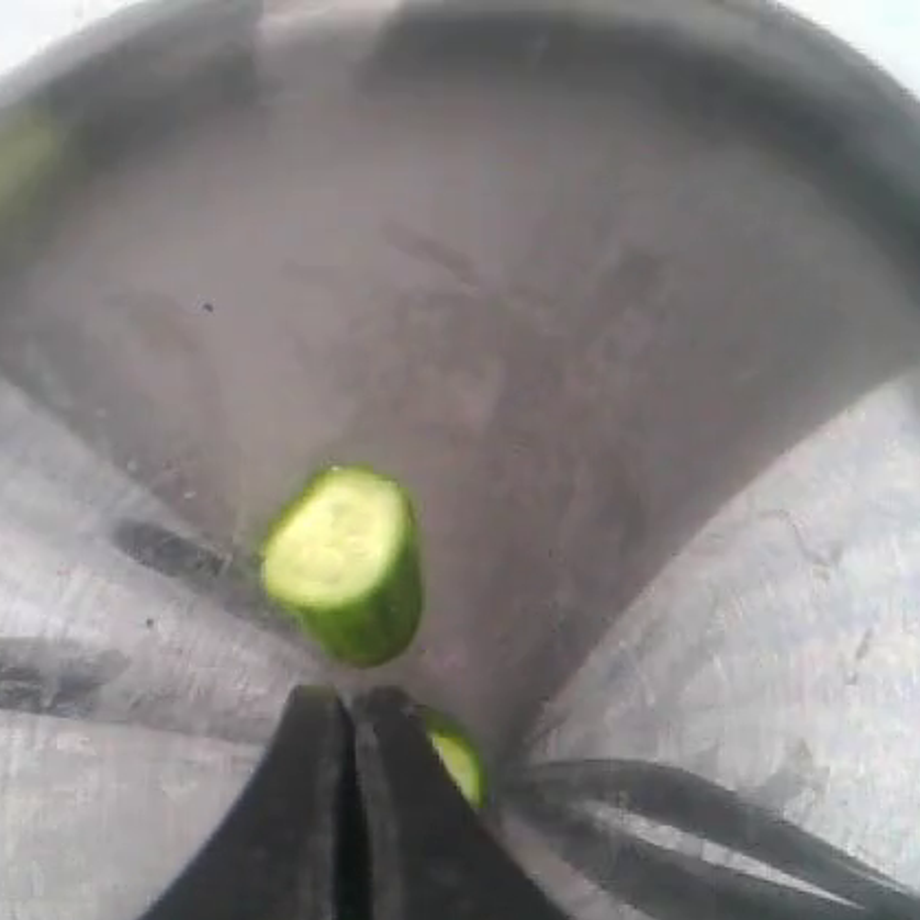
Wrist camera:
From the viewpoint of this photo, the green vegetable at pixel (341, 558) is 0.156 m away.
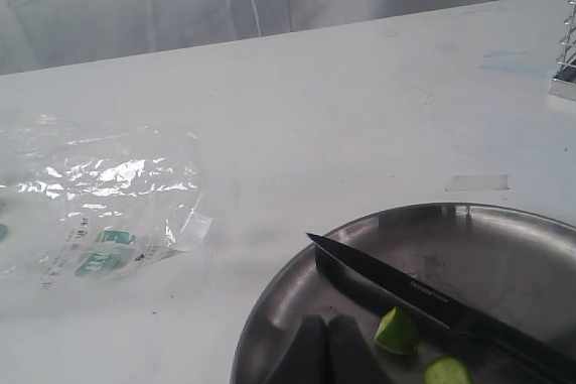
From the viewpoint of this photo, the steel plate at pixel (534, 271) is 0.314 m away.
